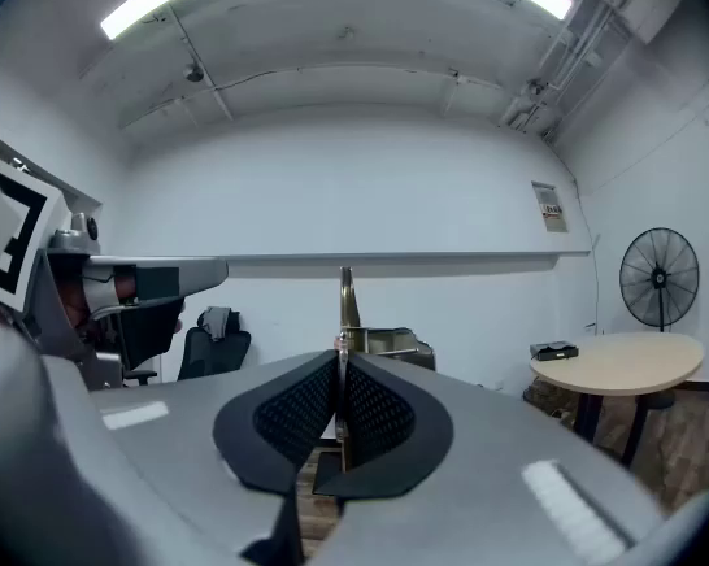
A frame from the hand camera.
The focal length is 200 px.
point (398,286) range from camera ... 1.5m
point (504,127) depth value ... 1.6m
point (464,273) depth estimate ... 1.5m
